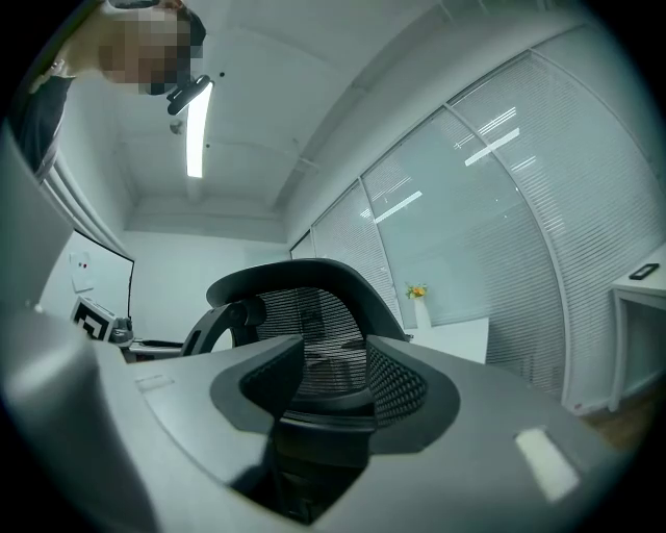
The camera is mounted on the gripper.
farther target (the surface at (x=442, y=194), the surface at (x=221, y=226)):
the surface at (x=221, y=226)
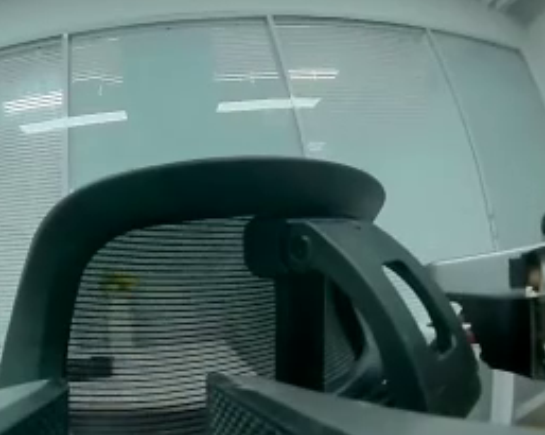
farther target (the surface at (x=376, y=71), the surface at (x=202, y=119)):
the surface at (x=376, y=71)
